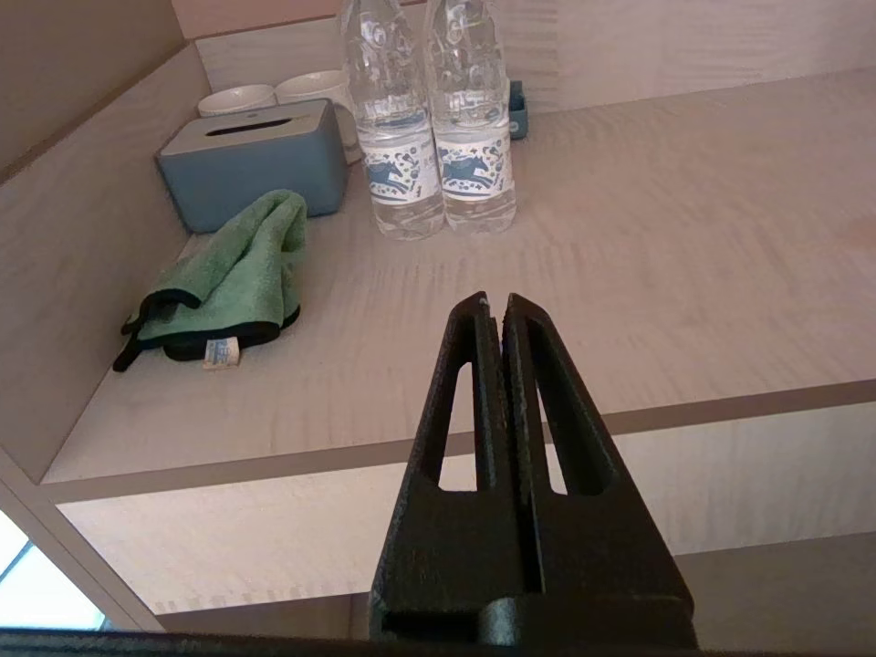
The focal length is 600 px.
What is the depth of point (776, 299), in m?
0.415
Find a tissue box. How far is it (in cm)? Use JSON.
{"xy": [245, 153], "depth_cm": 55.7}
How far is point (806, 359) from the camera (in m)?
0.368
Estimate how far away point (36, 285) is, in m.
0.393
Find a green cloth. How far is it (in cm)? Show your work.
Location: (224, 295)
Edge pixels: (188, 257), (256, 343)
Size in pixels = √((256 - 188)² + (343 - 257)²) = 110 px
Physical size ≈ 8.0 cm
Depth = focal length · physical size / size in pixels = 600 · 8.0 / 110 = 43.6 cm
